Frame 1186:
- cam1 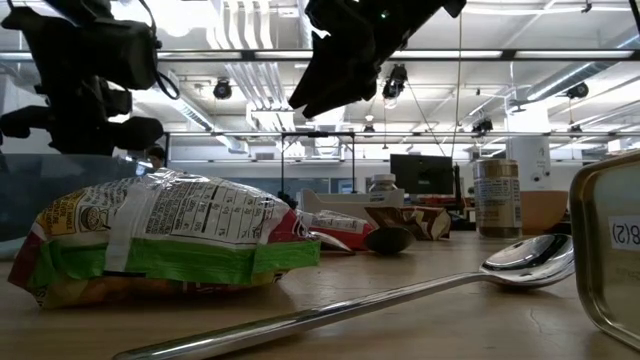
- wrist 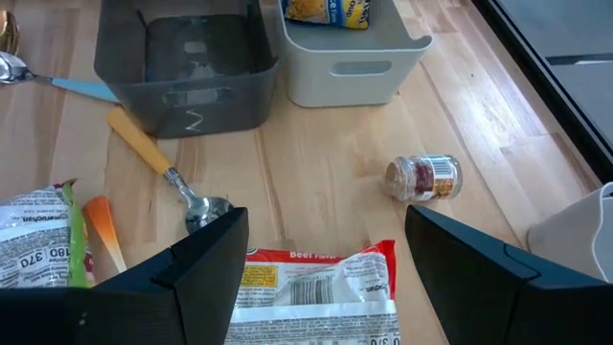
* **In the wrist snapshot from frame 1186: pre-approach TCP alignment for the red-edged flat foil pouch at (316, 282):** 0 cm to the left; 9 cm down
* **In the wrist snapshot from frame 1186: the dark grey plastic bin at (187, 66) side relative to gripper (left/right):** left
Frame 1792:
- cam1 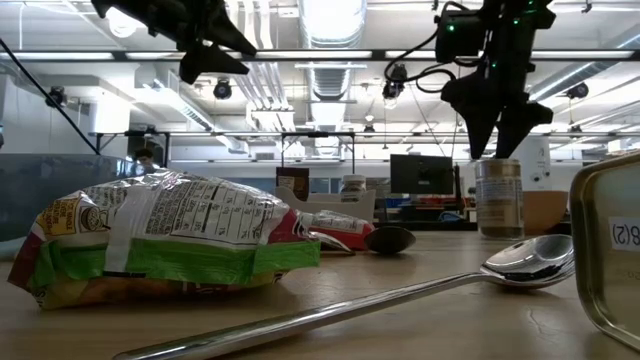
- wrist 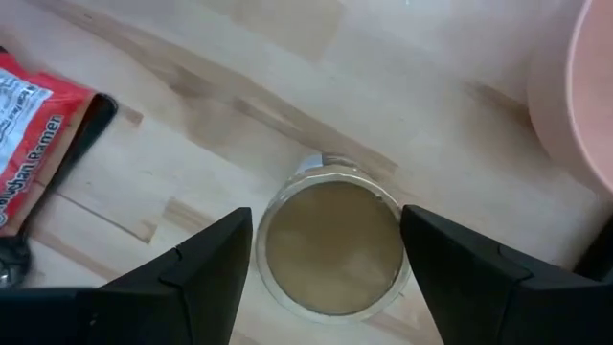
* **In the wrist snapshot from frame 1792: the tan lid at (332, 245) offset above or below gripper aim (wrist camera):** 1 cm down
